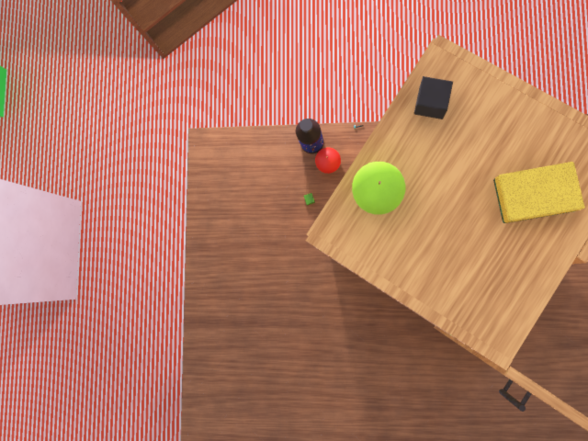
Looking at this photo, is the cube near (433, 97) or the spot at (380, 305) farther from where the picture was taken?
I'd go with the spot at (380, 305).
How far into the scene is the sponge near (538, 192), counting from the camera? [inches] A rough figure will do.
Roughly 24 inches.
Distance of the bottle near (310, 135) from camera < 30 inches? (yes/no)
no
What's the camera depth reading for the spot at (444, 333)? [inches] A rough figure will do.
Roughly 43 inches from the viewpoint.
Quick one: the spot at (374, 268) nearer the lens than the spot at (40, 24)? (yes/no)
yes
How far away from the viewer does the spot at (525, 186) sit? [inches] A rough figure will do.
About 24 inches from the camera.
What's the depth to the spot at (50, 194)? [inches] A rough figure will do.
Roughly 80 inches.
